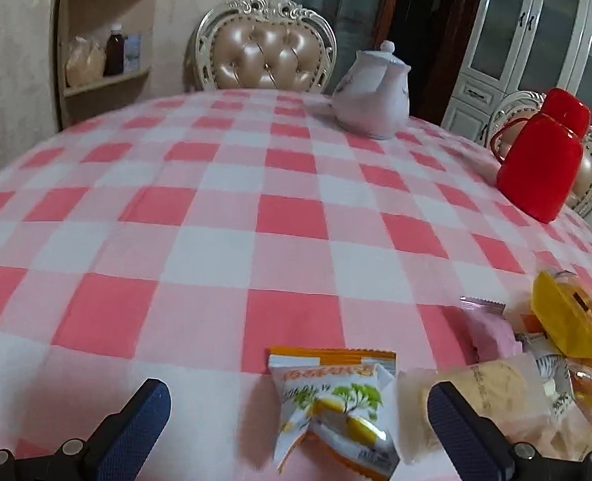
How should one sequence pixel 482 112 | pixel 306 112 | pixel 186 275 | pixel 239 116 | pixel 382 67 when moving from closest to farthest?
pixel 186 275
pixel 382 67
pixel 239 116
pixel 306 112
pixel 482 112

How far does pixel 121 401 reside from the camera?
0.110m

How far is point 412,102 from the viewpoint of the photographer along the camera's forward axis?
6.785 feet

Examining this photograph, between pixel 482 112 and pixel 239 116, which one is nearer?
pixel 239 116

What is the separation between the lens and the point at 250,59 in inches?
37.66

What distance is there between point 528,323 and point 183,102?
59.8 cm

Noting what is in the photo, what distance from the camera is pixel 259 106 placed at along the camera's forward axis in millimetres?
519

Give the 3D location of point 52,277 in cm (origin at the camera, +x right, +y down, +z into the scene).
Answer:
(-16.1, 1.6, 15.7)

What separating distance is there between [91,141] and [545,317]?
20.02 inches

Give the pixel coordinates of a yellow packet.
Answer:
(564, 318)

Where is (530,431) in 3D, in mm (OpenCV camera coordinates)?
(119, 88, 98)

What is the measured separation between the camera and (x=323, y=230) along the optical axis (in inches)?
9.36

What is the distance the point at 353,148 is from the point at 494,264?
9.43 inches

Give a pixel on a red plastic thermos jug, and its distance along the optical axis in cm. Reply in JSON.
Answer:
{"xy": [542, 158], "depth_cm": 36.6}

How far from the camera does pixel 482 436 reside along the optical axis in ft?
0.203

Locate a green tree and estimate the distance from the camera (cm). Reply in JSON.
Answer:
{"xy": [362, 397], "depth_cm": 9.8}

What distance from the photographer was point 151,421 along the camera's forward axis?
8.0 cm

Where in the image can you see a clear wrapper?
(479, 388)

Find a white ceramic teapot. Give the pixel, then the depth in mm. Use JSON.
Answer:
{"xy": [371, 93], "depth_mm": 407}

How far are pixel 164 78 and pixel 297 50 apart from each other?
0.484m

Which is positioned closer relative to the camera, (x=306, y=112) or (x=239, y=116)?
(x=239, y=116)

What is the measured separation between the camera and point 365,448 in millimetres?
90
